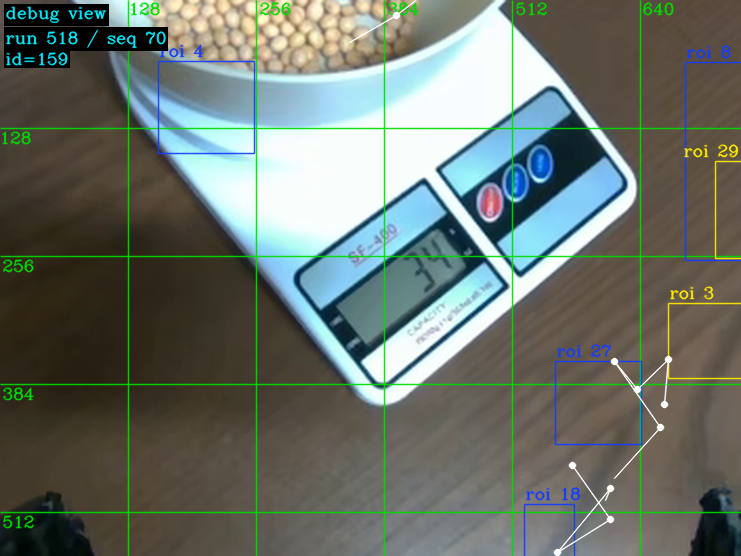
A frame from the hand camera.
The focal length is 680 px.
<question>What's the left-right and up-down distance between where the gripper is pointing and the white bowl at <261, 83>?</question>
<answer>37 millimetres left, then 44 millimetres up</answer>
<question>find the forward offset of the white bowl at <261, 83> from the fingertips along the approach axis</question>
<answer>~129 millimetres</answer>
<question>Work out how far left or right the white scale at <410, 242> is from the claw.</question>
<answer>7 millimetres right</answer>
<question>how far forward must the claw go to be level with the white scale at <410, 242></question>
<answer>~184 millimetres</answer>
